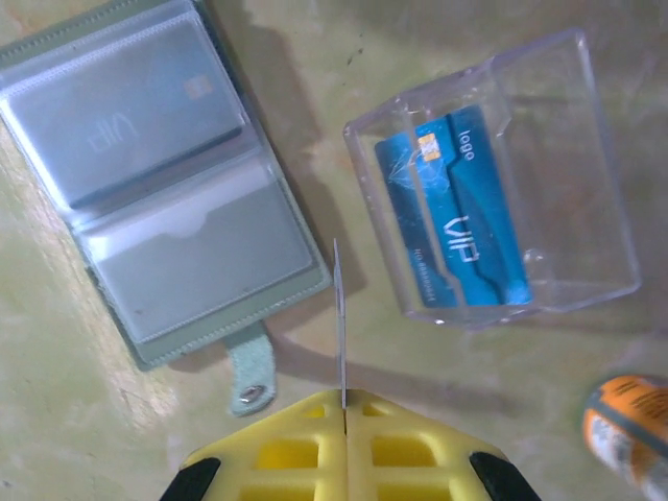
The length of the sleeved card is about 9.3 cm.
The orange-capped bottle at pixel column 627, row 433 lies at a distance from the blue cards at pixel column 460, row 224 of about 14.1 cm.
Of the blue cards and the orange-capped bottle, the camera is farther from the orange-capped bottle.
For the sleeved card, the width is 5.9 cm.
